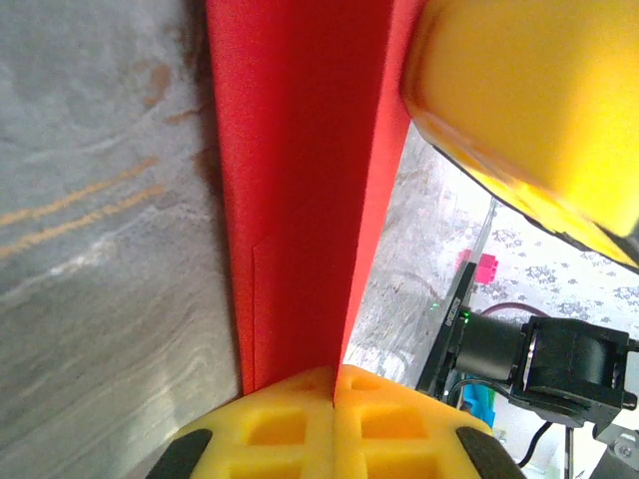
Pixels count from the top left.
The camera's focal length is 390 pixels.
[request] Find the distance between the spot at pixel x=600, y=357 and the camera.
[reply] Roughly 32.2 centimeters.
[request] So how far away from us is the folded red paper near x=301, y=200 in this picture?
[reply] Roughly 6.4 centimeters.
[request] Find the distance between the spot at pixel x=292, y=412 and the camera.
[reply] Roughly 7.1 centimeters.
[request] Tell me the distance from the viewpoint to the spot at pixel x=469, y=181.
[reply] Roughly 29.8 centimeters.
